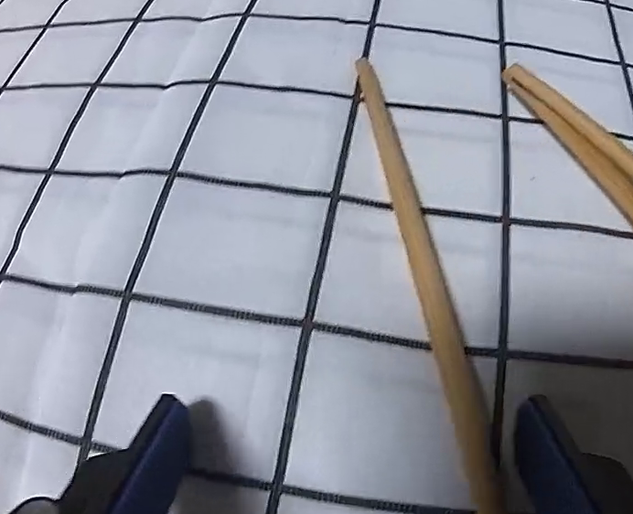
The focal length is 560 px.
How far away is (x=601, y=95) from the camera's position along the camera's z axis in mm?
168

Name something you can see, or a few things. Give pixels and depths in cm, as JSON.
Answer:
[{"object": "single chopstick", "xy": [426, 280], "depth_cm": 13.7}, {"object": "checked cloth", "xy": [79, 152], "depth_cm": 16.9}]

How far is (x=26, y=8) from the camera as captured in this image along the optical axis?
0.726 ft

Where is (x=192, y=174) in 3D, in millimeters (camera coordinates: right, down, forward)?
(-36, -24, 159)

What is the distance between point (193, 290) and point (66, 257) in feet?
0.138

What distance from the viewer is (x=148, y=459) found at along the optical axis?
9.3cm

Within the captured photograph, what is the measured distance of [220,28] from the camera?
7.64 inches

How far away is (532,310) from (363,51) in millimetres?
105

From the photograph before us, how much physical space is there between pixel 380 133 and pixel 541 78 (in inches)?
2.51

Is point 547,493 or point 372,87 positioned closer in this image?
point 547,493

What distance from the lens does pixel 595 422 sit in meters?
0.116

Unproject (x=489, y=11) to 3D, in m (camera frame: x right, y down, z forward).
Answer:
(0.065, -0.094, 0.193)

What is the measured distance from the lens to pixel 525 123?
0.163m

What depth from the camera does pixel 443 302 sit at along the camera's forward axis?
0.133 m

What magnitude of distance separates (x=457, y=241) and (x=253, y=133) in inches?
2.71

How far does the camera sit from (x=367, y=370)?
0.127 m

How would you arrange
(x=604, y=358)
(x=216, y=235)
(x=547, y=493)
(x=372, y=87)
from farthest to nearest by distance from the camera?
(x=372, y=87)
(x=216, y=235)
(x=604, y=358)
(x=547, y=493)
